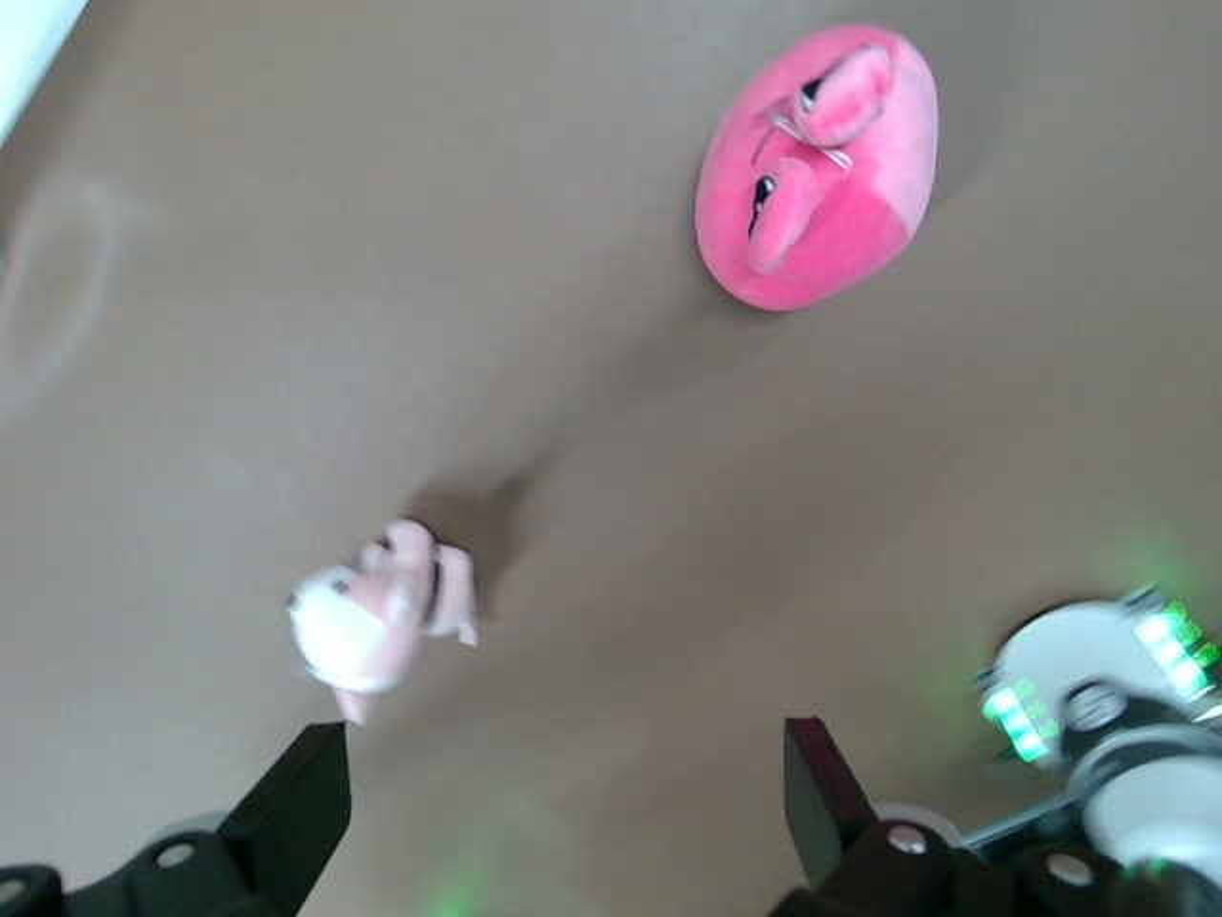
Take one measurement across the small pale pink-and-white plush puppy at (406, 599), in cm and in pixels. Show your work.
Actual size ≈ 18.3 cm
Opposite edges: (310, 668), (469, 555)
Size in pixels = √((469 − 310)² + (668 − 555)²) = 195 px
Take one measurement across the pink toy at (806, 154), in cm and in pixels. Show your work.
Actual size ≈ 14.8 cm
Opposite edges: (743, 91), (901, 249)
Size in pixels = √((901 − 743)² + (249 − 91)²) = 223 px
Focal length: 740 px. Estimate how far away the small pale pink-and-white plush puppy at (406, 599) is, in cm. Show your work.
Distance = focal length × actual size / size in pixels = 740 × 18.3 / 195 = 69.4 cm
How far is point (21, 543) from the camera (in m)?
0.84
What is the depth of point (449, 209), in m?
0.62
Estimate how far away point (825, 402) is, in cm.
65.4
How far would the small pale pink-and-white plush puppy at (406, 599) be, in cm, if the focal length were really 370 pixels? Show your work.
Distance = focal length × actual size / size in pixels = 370 × 18.3 / 195 = 34.7 cm
